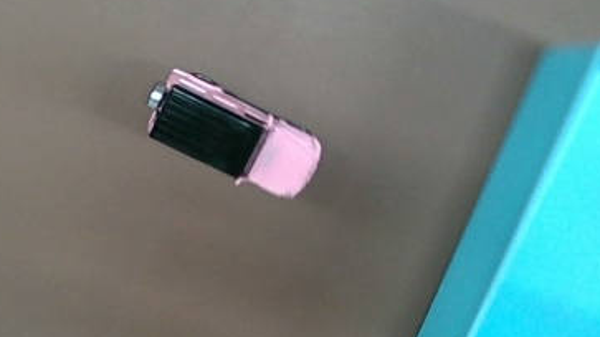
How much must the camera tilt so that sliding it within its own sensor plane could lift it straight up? 76 deg
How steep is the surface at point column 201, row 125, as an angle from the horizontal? 5 deg
